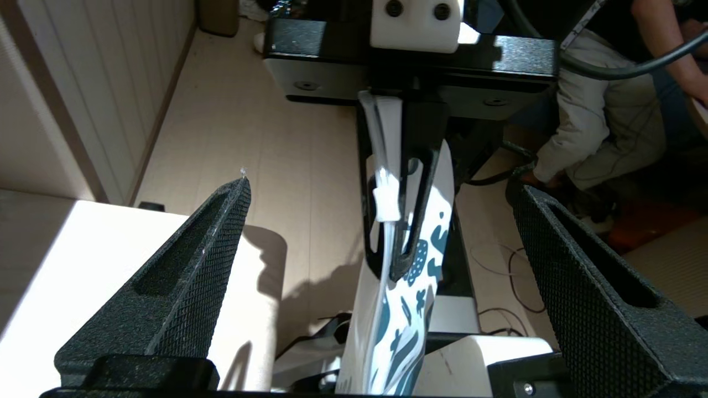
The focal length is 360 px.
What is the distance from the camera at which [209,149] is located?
1300 mm

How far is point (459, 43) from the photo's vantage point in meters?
0.134

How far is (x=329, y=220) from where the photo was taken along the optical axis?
1278mm

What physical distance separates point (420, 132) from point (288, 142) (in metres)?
1.338

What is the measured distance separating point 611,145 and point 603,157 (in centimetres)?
4.6

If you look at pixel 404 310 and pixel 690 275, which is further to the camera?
pixel 690 275

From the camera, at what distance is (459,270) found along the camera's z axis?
52.8 centimetres

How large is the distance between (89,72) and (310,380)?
802 mm

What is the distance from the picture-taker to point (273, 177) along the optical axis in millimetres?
1312

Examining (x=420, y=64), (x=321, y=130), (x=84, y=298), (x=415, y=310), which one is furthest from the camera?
(x=321, y=130)

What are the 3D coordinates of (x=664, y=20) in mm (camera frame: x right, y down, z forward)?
(825, -498, 966)

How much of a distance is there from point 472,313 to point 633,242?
1.253 meters

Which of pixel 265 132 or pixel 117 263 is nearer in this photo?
pixel 117 263

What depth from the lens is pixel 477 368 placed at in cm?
24.3

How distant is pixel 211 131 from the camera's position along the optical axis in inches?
53.05

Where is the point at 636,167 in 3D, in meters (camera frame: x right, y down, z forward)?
(1.020, -0.141, 1.308)

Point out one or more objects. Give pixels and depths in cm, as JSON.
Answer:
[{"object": "person", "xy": [597, 111], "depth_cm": 119.5}, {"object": "printed bag", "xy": [406, 310], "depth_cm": 15.4}]

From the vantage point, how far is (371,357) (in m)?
0.146
